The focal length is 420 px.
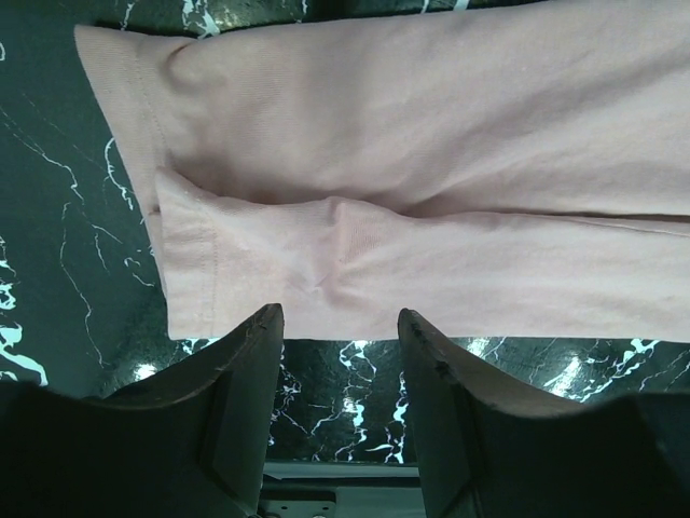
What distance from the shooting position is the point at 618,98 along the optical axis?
0.602 feet

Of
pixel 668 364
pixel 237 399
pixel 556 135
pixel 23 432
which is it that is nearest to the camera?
pixel 23 432

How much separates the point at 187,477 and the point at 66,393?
1.027ft

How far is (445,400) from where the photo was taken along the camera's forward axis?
0.282 feet

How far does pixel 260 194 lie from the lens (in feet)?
0.691

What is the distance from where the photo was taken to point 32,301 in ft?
0.840

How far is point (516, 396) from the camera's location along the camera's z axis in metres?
0.075

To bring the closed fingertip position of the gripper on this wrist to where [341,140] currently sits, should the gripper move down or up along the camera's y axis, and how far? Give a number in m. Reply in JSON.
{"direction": "up", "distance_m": 0.076}

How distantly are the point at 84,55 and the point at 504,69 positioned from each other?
17.3cm

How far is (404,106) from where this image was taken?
18.5 cm

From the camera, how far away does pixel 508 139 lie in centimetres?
19.7

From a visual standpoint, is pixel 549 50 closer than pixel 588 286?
Yes

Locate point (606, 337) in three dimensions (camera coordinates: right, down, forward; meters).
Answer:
(0.174, 0.050, 0.278)

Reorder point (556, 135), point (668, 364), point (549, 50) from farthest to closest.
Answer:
point (668, 364)
point (556, 135)
point (549, 50)

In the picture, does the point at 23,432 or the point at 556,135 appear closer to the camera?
the point at 23,432

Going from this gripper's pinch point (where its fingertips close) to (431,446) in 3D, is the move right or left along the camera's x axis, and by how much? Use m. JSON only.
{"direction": "right", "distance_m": 0.022}

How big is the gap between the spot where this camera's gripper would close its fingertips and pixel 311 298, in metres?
0.089

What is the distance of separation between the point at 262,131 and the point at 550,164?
142 millimetres

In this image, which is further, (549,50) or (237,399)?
(549,50)

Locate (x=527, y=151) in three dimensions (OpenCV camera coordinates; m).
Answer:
(0.088, -0.054, 0.203)

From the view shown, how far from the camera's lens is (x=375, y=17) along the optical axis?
0.566ft

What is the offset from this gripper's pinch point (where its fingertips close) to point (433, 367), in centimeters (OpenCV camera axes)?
(2.2, 0.5, -5.2)

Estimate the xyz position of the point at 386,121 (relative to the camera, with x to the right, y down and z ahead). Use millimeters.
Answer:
(18, -64, 190)

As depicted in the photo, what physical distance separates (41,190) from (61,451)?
0.735ft

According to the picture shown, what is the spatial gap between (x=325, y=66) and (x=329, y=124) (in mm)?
25

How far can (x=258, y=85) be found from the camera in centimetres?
18.1

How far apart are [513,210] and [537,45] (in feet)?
0.262
